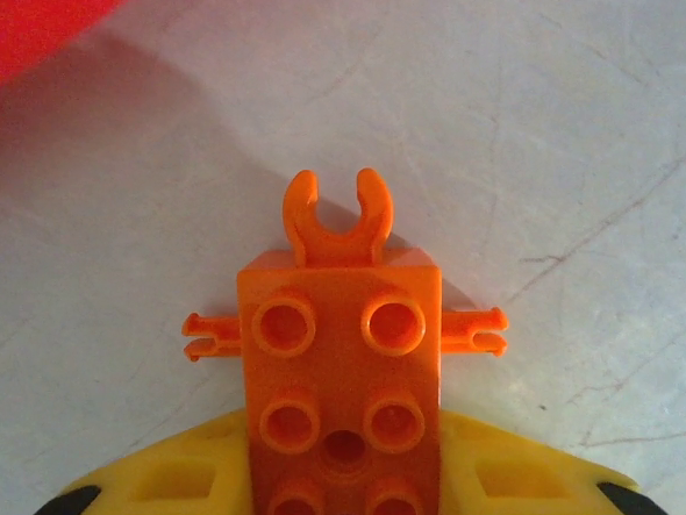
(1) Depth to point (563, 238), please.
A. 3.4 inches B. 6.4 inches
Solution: A. 3.4 inches
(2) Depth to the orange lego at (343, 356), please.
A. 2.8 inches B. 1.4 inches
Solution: A. 2.8 inches
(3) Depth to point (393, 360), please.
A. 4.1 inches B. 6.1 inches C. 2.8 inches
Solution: C. 2.8 inches
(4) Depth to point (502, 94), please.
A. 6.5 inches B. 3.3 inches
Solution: B. 3.3 inches
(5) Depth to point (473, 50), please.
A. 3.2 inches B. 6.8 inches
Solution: A. 3.2 inches
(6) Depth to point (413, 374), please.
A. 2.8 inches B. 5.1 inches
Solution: A. 2.8 inches
